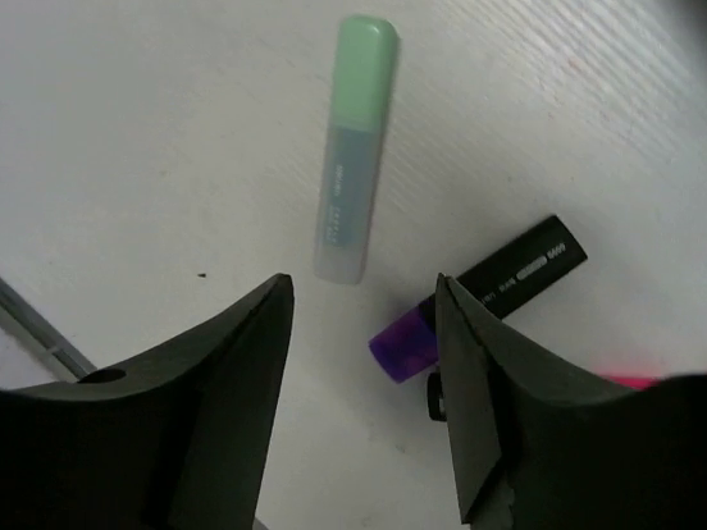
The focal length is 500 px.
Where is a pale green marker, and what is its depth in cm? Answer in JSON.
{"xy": [352, 165], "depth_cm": 22.0}
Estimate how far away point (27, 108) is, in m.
0.278
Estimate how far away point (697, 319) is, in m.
0.210
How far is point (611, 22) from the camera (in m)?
0.194
